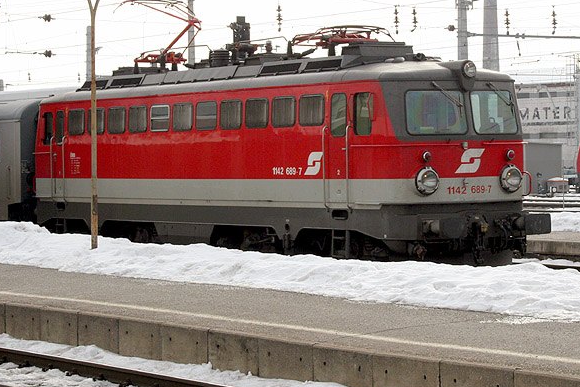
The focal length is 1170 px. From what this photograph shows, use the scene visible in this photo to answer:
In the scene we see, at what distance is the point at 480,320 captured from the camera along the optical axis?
40.2 ft

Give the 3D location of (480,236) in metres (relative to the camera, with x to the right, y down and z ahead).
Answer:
(3.02, 0.68, 18.44)

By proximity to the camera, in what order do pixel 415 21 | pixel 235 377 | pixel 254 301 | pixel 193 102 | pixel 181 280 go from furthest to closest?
pixel 415 21
pixel 193 102
pixel 181 280
pixel 254 301
pixel 235 377

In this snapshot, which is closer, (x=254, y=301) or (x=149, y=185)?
(x=254, y=301)

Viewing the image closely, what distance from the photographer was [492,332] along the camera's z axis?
11384mm

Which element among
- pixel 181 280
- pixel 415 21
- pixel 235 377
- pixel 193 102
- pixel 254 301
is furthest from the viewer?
pixel 415 21

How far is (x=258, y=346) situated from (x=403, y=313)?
2253 millimetres

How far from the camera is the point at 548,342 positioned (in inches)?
420

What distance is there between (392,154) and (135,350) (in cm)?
648

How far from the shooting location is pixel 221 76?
21466 mm

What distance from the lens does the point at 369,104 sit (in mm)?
18110

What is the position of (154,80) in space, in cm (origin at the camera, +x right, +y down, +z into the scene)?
(-266, -222, 2301)

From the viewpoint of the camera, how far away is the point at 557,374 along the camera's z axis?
29.6 ft

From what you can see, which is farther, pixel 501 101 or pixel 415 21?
pixel 415 21

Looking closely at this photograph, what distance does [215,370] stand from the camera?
11.8 metres

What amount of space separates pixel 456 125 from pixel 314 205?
2.64 meters

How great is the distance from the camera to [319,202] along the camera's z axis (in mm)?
18892

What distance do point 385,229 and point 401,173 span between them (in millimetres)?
897

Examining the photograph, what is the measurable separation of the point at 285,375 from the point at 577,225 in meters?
18.8

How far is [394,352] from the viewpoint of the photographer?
10.3 meters

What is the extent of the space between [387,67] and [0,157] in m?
12.3

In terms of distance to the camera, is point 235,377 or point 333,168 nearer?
point 235,377

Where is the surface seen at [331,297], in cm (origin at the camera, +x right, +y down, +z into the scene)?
(52, 129, 1452)
